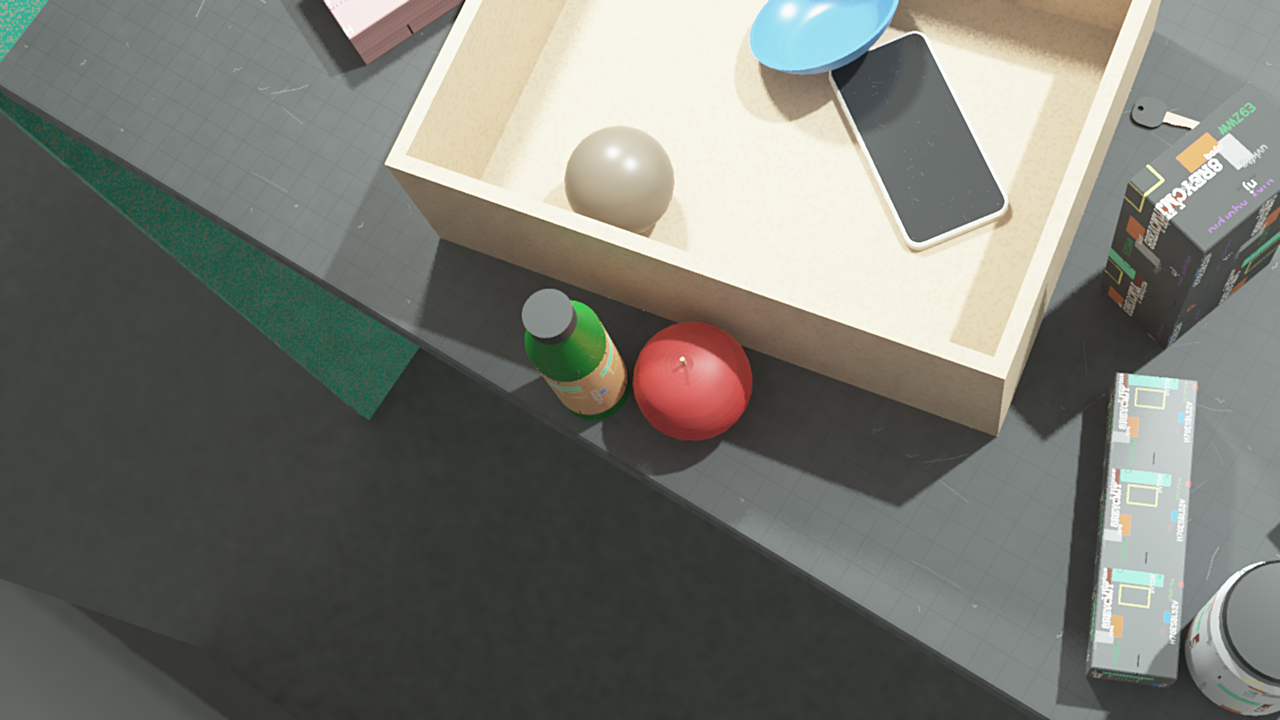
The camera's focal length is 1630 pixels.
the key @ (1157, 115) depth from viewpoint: 1058 millimeters
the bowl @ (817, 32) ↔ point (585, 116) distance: 169 millimeters
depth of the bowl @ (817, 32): 1110 millimeters
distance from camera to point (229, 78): 1194 millimeters
